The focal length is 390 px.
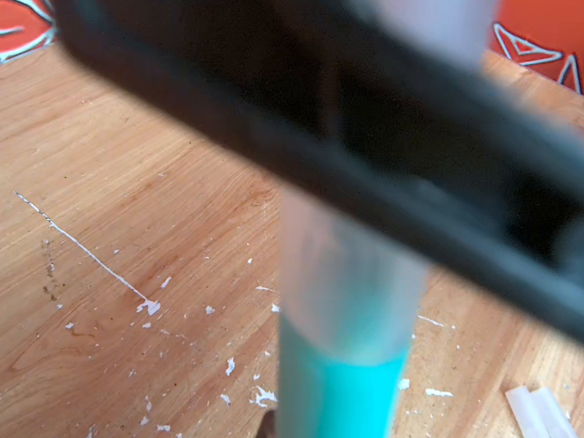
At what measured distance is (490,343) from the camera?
30.0cm

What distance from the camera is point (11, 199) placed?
359 mm

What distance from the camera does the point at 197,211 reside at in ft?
1.181

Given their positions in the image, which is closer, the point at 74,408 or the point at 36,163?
the point at 74,408

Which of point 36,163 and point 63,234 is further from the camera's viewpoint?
point 36,163

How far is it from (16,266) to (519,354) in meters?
0.403

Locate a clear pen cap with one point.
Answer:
(346, 281)

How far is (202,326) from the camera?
11.83 inches

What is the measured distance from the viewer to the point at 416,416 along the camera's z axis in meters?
0.270

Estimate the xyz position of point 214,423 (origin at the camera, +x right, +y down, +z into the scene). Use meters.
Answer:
(-0.050, 0.127, 0.265)

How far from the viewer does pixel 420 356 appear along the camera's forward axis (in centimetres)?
29.4

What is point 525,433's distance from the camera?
0.866 feet

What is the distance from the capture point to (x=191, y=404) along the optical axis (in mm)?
270

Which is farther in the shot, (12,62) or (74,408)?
(12,62)

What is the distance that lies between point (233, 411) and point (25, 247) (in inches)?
8.51

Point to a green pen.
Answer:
(337,414)

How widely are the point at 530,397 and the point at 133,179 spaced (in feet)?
1.222

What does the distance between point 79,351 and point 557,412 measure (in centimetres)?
34.1

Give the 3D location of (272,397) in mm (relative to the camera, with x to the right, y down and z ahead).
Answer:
(-13, 116, 274)
